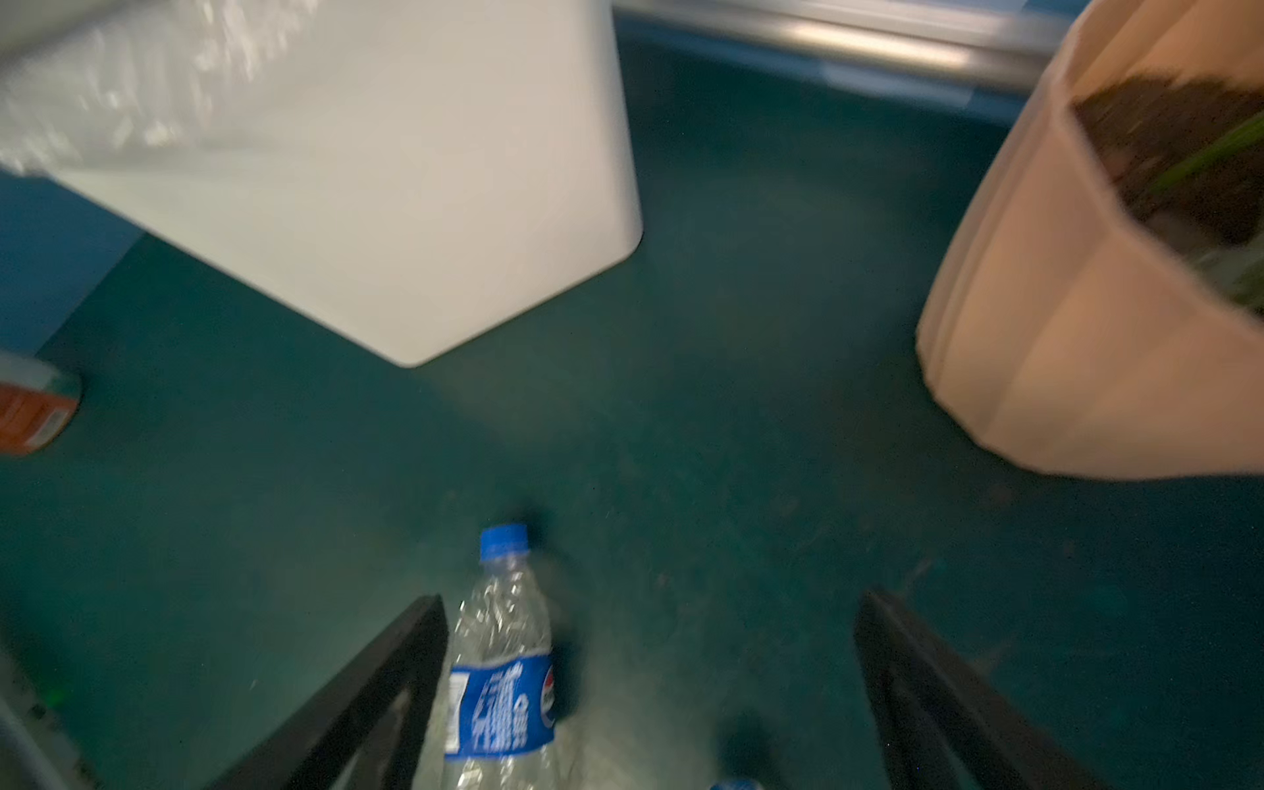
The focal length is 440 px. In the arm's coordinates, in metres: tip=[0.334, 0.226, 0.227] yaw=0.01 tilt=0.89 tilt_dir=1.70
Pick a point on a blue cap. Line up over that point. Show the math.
Blue cap: pixel (502, 541)
Going straight down, the gripper lands at: (678, 593)
Offset right in the picture ≈ -0.112 m
Offset up in the picture ≈ 0.030 m
Picture right, in the arm's axes = (cos(yaw), sin(yaw)) = (cos(0.01), sin(0.01)) = (1.000, 0.010)
Picture up, in the arm's axes = (-sin(yaw), cos(yaw)) = (-0.010, 1.000)
Move = offset right · picture right + offset up · picture up = -0.112 · (1.000, 0.010) + 0.030 · (-0.010, 1.000) = (-0.112, 0.029) m
Goal = tip + move = (0.334, 0.226) + (-0.112, 0.029) = (0.222, 0.255) m
Distance to move = √((-0.112)² + 0.029²) = 0.116 m
Lined up already (within 0.02 m)? 0.116 ≥ 0.02, so no
